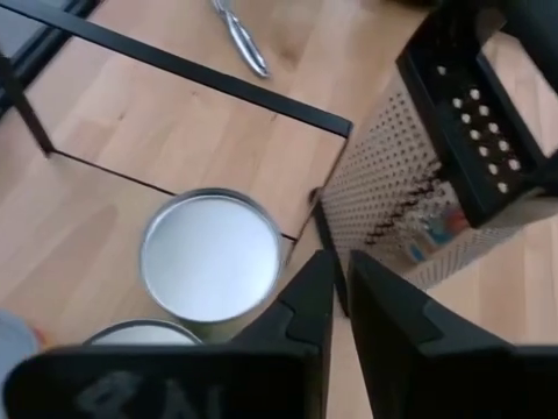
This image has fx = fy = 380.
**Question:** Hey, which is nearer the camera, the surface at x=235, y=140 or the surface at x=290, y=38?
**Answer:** the surface at x=235, y=140

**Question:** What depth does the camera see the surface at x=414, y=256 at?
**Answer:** 22.6 cm

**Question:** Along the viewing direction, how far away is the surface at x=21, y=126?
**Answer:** 35.9 cm

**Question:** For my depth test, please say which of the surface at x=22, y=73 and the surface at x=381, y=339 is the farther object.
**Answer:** the surface at x=22, y=73

